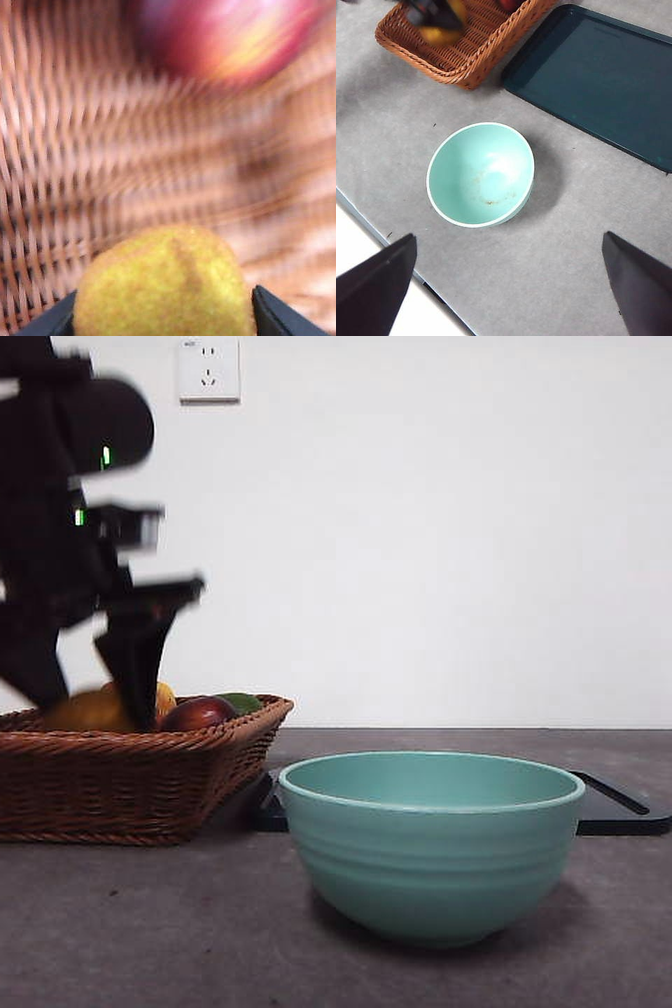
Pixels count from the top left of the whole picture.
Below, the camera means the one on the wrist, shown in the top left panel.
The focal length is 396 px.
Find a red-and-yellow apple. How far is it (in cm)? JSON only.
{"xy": [229, 32], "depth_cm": 11.4}
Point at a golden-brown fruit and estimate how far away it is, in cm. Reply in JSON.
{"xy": [169, 320], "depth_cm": 9.6}
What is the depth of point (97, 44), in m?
0.160
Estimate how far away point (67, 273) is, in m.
0.166
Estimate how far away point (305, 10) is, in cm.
11.3
